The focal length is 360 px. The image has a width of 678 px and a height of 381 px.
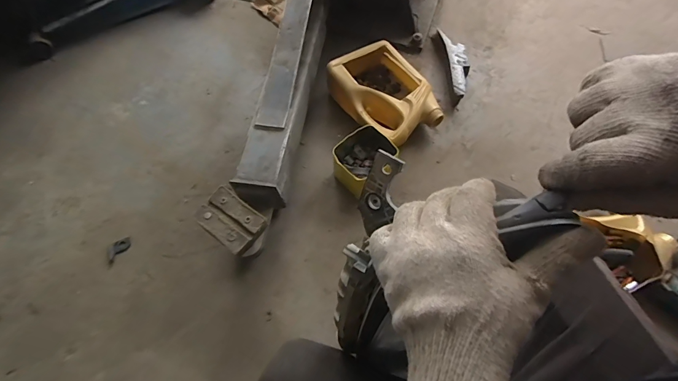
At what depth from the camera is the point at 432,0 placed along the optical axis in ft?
3.924

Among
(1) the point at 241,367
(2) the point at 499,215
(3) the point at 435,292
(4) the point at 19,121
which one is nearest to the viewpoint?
(3) the point at 435,292

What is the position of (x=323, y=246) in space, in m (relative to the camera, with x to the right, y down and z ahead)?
(-0.034, 0.125, 0.807)

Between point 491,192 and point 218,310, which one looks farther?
point 218,310

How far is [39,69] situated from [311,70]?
84.1 centimetres

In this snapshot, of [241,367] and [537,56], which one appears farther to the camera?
[537,56]

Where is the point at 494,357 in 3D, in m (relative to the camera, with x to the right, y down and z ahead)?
(0.090, 0.096, 0.207)

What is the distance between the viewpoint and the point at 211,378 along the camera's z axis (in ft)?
2.280

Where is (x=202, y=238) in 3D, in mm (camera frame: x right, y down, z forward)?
(-316, 111, 830)

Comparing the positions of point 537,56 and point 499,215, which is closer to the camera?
point 499,215

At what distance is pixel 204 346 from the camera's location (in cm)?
72.8

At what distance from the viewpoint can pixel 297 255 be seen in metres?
0.800

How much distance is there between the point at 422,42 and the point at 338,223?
66.2cm

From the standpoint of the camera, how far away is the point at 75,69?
111.4cm

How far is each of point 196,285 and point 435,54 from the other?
0.901 m

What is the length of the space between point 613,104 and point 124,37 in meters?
1.385

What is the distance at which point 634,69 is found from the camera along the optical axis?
8.02 inches

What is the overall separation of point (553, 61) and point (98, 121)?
1.340 metres

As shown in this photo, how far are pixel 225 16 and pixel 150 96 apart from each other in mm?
374

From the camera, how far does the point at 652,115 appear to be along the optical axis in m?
0.180

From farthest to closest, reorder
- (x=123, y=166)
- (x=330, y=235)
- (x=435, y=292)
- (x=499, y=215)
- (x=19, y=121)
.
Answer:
(x=19, y=121)
(x=123, y=166)
(x=330, y=235)
(x=499, y=215)
(x=435, y=292)

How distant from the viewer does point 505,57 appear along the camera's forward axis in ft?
3.536

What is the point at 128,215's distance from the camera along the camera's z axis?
33.46 inches
